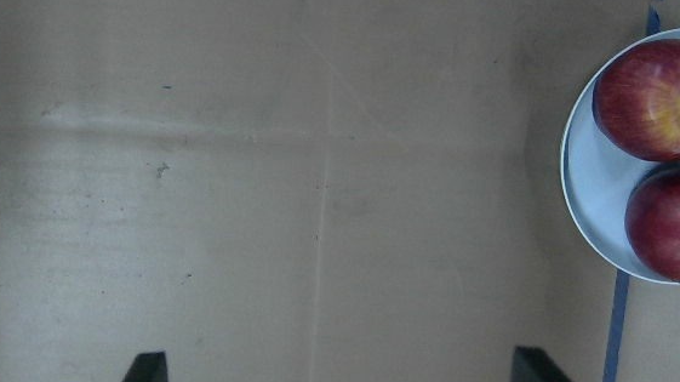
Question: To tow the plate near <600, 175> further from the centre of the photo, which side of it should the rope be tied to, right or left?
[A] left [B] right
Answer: B

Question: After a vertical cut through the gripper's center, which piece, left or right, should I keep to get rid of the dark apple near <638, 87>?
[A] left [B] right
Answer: A

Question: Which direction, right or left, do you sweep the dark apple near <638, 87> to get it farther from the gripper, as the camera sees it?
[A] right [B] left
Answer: A

